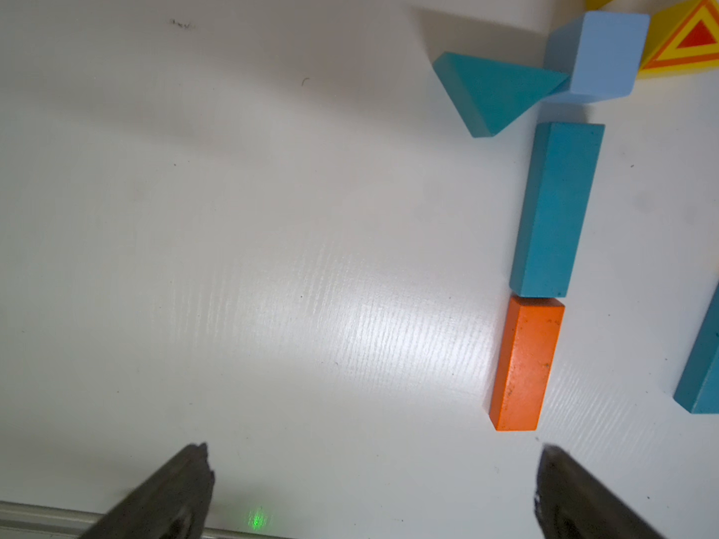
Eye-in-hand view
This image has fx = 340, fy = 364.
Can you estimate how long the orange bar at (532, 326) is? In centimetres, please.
about 9.0 centimetres

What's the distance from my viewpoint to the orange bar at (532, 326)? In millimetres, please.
about 205 millimetres

